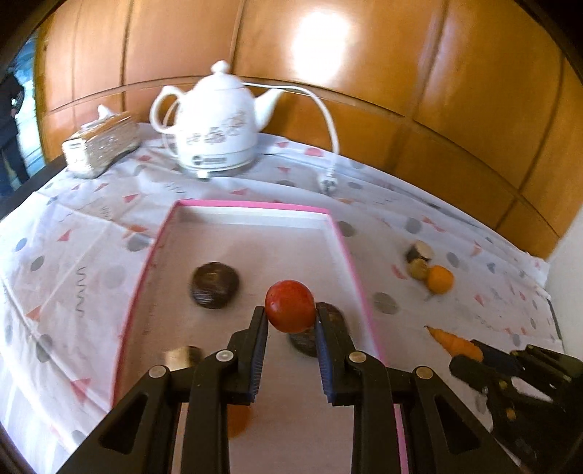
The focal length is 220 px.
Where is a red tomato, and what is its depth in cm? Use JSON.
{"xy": [290, 306], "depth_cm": 11.2}
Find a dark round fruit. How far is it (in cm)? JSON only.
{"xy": [215, 282], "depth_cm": 17.2}
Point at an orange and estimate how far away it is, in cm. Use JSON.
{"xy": [440, 279], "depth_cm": 23.5}
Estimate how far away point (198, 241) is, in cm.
23.0
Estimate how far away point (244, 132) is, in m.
0.313
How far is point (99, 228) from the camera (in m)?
0.219
